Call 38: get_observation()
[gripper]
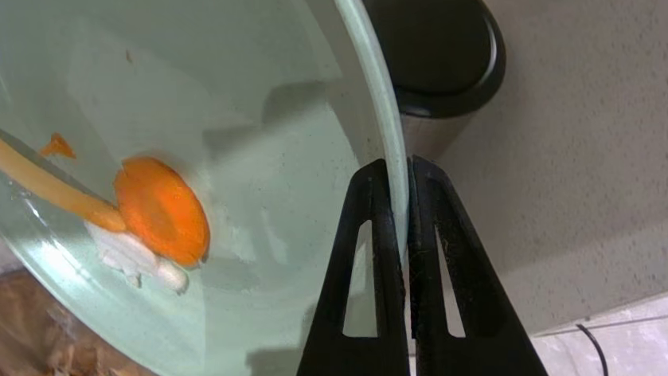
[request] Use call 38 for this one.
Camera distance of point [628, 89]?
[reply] 15.5 in
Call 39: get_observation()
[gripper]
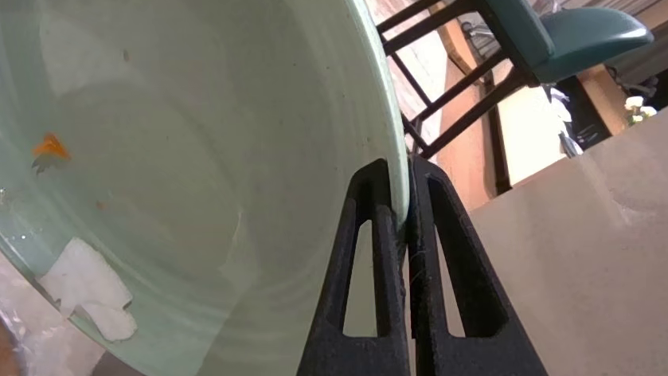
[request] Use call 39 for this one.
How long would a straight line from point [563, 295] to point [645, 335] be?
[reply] 4.2 in
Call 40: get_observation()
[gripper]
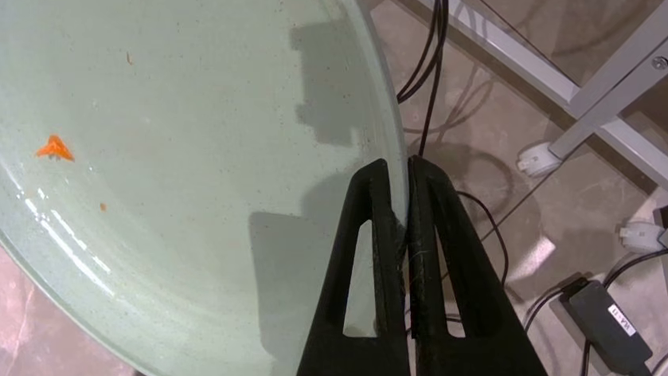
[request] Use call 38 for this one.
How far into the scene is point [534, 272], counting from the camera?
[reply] 19.9 in
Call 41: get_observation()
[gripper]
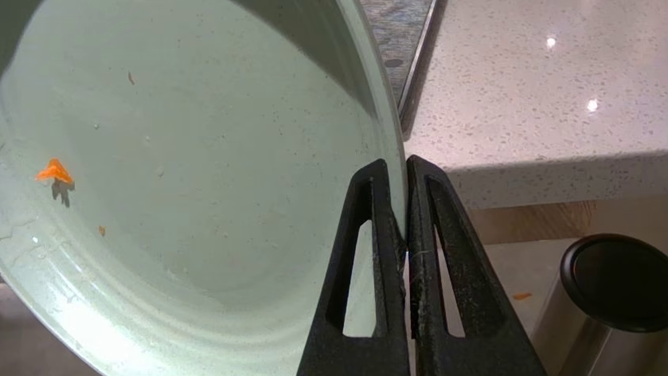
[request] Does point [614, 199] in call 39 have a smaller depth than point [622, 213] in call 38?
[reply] Nope
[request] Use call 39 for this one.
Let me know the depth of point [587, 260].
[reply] 21.5 in
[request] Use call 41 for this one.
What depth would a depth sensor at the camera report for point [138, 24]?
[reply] 7.6 in
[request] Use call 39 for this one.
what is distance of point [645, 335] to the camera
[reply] 17.0 in
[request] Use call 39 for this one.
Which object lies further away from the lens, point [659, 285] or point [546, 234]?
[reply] Point [546, 234]
